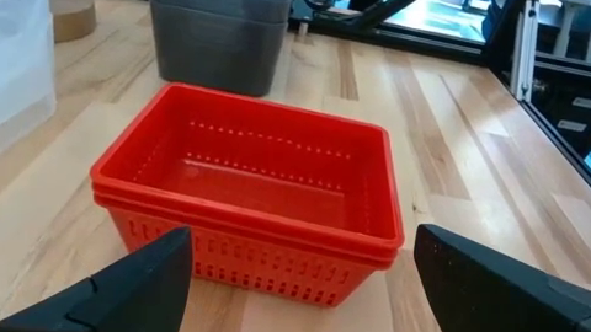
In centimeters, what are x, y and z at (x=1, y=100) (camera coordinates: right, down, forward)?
(-21.8, -4.9, 27.9)

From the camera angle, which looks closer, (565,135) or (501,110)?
(501,110)

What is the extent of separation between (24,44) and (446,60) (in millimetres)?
590

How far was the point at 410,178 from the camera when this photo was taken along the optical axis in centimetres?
36.7

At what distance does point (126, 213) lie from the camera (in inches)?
7.59

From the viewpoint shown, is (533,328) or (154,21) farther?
(154,21)

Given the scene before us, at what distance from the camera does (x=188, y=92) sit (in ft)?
0.882

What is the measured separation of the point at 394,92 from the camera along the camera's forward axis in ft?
1.696

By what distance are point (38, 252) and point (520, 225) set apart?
35.9 cm

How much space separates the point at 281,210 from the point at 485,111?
1.188 feet

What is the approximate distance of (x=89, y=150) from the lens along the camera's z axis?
0.307 meters

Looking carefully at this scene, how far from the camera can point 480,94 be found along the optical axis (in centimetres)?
57.5

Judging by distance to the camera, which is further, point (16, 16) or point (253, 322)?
point (16, 16)

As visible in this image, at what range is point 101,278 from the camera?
7.2 cm

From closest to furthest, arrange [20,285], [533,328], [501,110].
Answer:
[533,328] < [20,285] < [501,110]

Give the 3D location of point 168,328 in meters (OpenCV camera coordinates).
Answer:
(-0.028, 0.036, 0.085)

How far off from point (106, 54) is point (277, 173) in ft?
0.937

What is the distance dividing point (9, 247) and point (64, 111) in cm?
16.0

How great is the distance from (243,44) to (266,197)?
0.581ft

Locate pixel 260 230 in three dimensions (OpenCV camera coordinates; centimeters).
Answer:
(-1.7, 3.1, 19.1)

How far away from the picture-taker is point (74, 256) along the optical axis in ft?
0.741

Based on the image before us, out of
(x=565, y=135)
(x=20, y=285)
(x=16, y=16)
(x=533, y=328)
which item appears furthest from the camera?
(x=565, y=135)

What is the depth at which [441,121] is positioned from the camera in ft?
1.562
